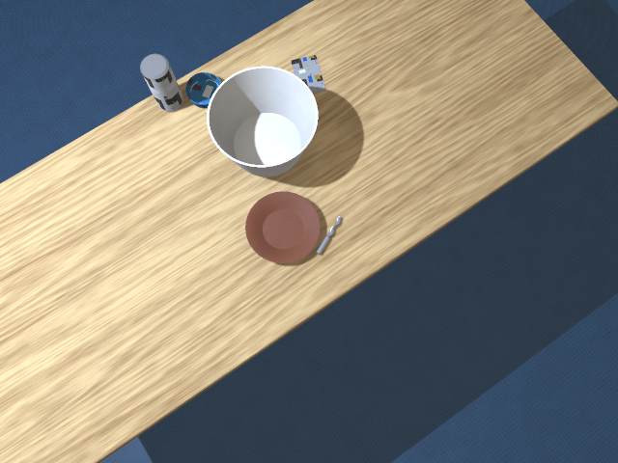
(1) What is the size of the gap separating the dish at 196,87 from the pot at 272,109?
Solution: ~55 mm
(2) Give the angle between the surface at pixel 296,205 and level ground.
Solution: ~29 deg
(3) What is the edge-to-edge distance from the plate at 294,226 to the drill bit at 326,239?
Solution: ~14 mm
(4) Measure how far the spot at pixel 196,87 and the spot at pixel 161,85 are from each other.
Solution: ~125 mm
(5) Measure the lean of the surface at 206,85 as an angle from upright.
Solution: ~88 deg
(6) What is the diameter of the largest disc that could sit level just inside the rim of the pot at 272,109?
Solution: ~192 mm
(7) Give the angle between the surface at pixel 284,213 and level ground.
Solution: ~3 deg
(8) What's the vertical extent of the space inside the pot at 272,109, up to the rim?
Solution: ~120 mm
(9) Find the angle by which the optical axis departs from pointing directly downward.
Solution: ~16 deg
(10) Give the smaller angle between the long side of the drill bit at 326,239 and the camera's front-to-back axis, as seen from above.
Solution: ~32 deg
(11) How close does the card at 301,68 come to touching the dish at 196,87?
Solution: ~152 mm
